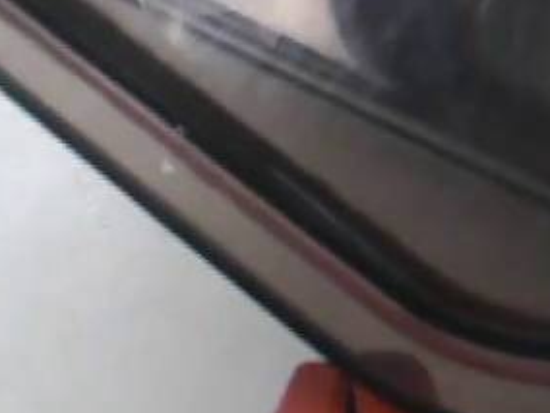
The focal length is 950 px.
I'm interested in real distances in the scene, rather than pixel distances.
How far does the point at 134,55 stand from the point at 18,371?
0.069 meters

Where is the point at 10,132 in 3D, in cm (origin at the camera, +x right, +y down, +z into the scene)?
(-5.5, -1.6, 20.5)

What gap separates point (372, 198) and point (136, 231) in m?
0.048

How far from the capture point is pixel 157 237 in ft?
0.624

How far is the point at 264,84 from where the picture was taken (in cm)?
18.8

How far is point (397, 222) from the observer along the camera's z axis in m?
0.177

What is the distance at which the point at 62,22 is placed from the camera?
0.202m

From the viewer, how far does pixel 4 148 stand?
8.08 inches

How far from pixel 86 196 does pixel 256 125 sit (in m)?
0.038

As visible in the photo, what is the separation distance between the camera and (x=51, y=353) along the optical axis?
19.9cm

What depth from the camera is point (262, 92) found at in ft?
0.618

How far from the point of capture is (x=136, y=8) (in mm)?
197

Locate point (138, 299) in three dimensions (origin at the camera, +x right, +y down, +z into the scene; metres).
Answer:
(-0.027, 0.018, 0.192)

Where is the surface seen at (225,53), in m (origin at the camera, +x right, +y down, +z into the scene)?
(-0.010, -0.031, 0.191)

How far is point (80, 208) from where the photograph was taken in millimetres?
198
